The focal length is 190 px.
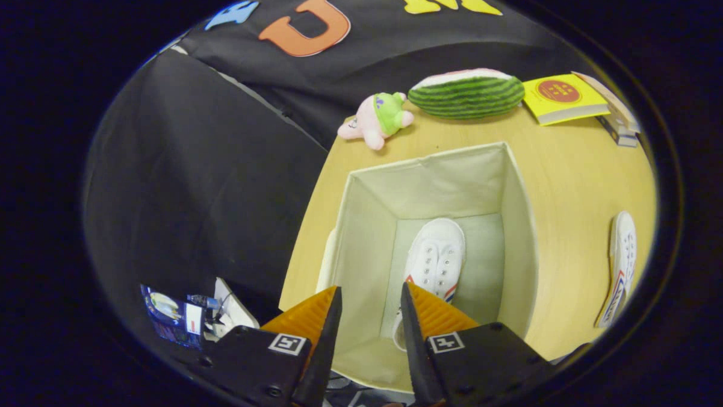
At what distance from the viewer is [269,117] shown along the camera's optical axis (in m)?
0.716

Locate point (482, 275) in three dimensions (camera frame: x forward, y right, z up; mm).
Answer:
(226, 178, -121)

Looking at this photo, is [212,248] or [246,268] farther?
[246,268]

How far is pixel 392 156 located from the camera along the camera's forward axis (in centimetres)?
48.3

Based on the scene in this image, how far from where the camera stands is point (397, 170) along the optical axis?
22.0 cm

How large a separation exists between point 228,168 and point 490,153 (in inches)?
33.07

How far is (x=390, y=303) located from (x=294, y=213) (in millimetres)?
747

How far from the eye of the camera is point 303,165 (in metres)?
0.912

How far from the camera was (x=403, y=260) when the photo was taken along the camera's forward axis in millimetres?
311

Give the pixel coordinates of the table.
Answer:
(573, 164)

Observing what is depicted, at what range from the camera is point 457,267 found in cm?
22.8

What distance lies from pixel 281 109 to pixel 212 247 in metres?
0.776

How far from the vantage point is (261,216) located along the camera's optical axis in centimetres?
79.4

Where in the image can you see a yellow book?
(564, 98)

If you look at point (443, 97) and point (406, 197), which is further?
point (443, 97)

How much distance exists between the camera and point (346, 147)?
2.085 ft

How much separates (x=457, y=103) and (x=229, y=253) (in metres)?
1.019

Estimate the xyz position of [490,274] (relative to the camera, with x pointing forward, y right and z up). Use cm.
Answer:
(21.9, 18.9, -11.9)

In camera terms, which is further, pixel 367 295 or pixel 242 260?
pixel 242 260
